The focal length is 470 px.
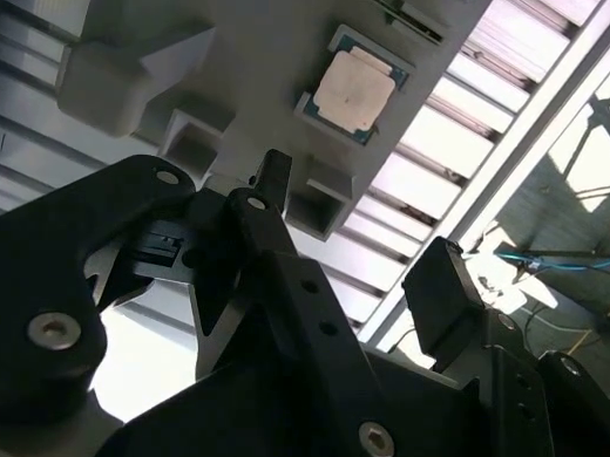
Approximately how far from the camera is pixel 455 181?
0.350 meters

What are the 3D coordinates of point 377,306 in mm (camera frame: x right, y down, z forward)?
(64, 69, 409)

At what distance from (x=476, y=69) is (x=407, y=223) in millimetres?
123

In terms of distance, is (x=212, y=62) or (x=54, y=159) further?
(x=54, y=159)

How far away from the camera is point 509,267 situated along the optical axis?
51.39 inches

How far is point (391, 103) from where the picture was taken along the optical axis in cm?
31.2

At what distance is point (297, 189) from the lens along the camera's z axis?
35.0cm

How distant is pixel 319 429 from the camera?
64 mm

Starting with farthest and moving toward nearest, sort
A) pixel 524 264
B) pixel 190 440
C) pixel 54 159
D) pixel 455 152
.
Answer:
pixel 524 264
pixel 54 159
pixel 455 152
pixel 190 440

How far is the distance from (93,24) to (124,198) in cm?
26.6

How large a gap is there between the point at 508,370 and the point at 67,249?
8.4cm

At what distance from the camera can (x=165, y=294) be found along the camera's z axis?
16.39 inches

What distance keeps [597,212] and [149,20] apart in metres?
1.299

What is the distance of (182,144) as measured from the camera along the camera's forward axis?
32.3 centimetres

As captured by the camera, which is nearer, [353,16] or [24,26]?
[353,16]

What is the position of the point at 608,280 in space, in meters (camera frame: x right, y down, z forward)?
(0.892, 0.153, 1.309)

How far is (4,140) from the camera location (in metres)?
0.355

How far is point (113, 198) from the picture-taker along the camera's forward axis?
9.3cm

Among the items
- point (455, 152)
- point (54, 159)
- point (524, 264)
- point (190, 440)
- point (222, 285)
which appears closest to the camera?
point (190, 440)

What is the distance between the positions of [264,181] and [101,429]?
8.2 cm

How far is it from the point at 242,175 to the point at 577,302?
1.335 metres

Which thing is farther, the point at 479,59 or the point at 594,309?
the point at 594,309

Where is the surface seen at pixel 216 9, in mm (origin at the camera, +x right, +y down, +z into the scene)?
(-55, -137, 296)
